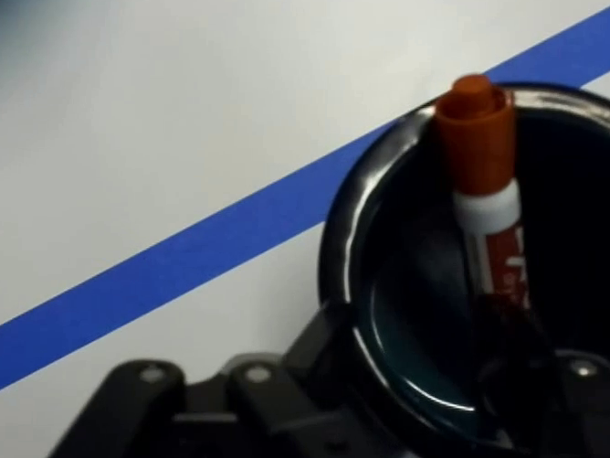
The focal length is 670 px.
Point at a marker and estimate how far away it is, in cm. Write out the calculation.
Location: (474, 108)
Endpoints: (454, 195), (518, 190)
Span in pixels = √((518 − 454)² + (195 − 190)²) = 64 px
True span ≈ 1.6 cm
Depth = focal length × true span ÷ span in pixels = 670 × 1.6 ÷ 64 = 16.8 cm
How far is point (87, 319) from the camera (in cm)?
27.2
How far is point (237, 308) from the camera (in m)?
0.267
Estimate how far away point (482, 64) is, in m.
0.272
